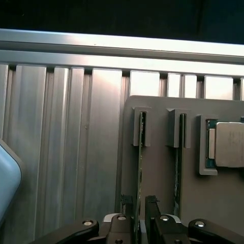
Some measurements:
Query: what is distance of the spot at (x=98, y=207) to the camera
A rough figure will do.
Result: 203 mm.
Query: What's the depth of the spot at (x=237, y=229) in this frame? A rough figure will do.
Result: 193 mm.
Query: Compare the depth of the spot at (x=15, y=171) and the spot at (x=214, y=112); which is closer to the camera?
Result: The spot at (x=15, y=171).
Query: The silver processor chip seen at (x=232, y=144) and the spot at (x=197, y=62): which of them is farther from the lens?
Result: The spot at (x=197, y=62).
